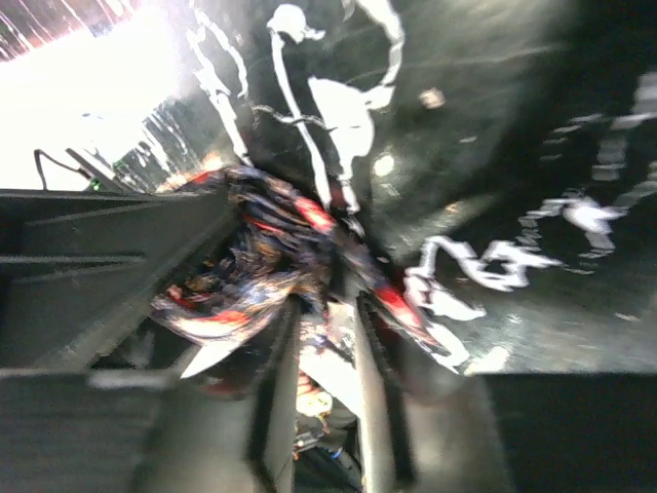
Estimate the distance from the camera to the spot at x=234, y=362.
roughly 9 cm
Compare the spot at x=210, y=313 with the spot at x=613, y=263: which one is closer to the camera?
the spot at x=613, y=263
For this image, determine the depth of the spot at x=287, y=137.
roughly 10 cm
At what distance from the camera does the spot at x=2, y=157 appear?
roughly 68 cm
Quick one: depth of the spot at x=451, y=239?
roughly 9 cm
Quick one: depth of the spot at x=142, y=226?
roughly 14 cm
